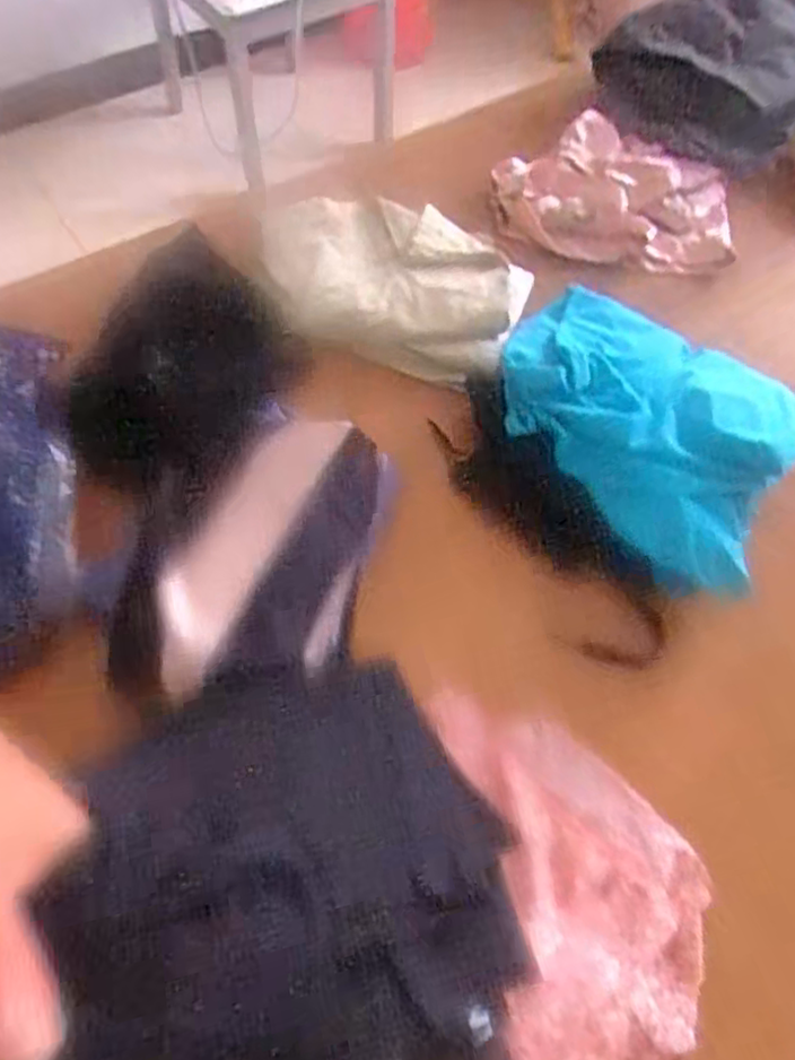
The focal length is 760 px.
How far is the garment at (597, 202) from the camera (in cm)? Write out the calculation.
Edge pixels: (492, 170), (732, 262)
Physical size ≈ 30.8 cm
Size in the image = √((732 − 492)² + (262 − 170)²) = 257 px
Distance = focal length × physical size ÷ size in the image = 760 × 30.8 ÷ 257 = 91.1 cm
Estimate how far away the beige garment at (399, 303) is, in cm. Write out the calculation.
Edge pixels: (262, 227), (518, 320)
Physical size ≈ 29.0 cm
Size in the image = √((518 − 262)² + (320 − 227)²) = 272 px
Distance = focal length × physical size ÷ size in the image = 760 × 29.0 ÷ 272 = 81.0 cm
